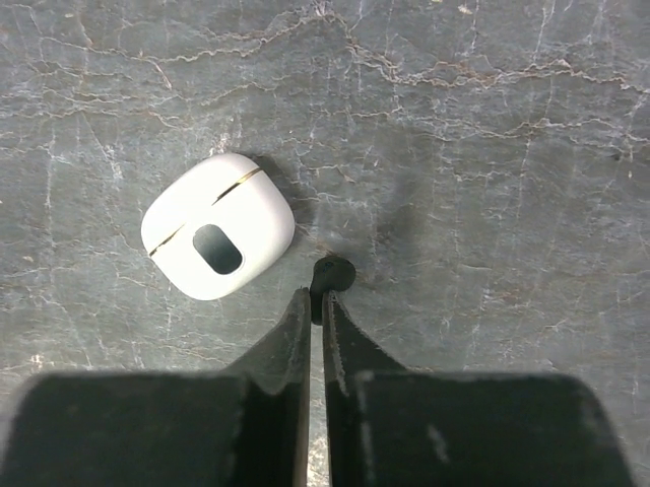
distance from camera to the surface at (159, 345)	17.7 cm
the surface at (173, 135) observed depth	15.3 cm
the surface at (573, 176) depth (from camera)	14.3 cm
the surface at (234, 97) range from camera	14.8 cm
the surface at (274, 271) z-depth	16.3 cm
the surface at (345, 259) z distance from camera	15.9 cm
